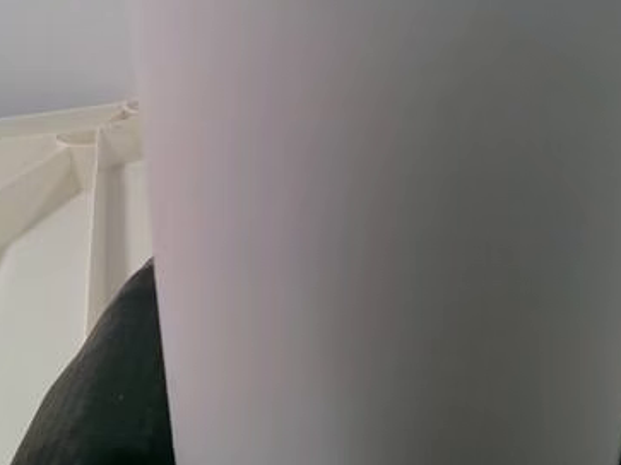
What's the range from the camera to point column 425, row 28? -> 0.043 metres
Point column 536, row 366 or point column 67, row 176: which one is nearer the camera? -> point column 536, row 366
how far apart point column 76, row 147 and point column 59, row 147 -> 0.012 metres
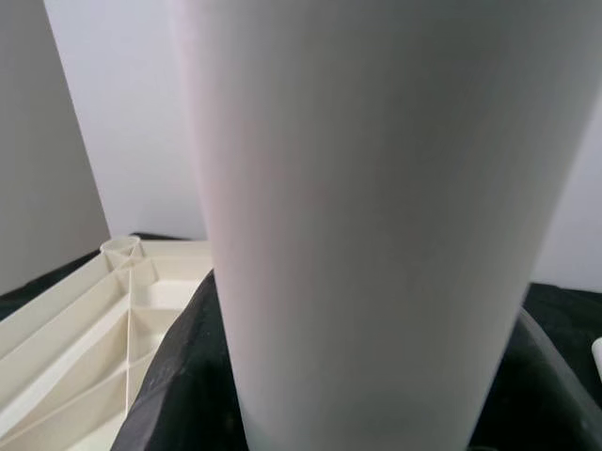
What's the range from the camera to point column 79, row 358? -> 0.356 metres
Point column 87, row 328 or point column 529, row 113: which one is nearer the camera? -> point column 529, row 113
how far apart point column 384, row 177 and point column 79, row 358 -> 0.404 metres
